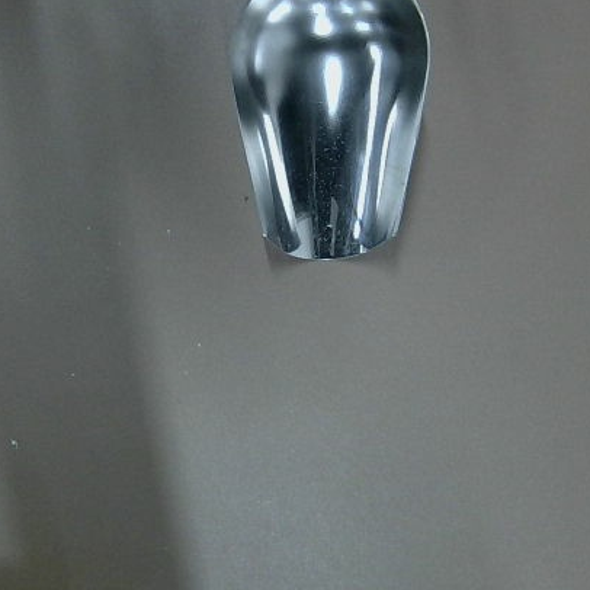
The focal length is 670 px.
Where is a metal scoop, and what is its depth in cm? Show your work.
Pixel: (330, 39)
Opposite edges: (234, 87), (425, 87)
Apparent size = 425 − 234 = 191 px
Physical size ≈ 9.3 cm
Distance from the camera = focal length × physical size / apparent size = 670 × 9.3 / 191 = 32.6 cm
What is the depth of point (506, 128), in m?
0.359
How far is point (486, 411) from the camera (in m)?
0.359
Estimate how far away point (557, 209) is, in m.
0.359
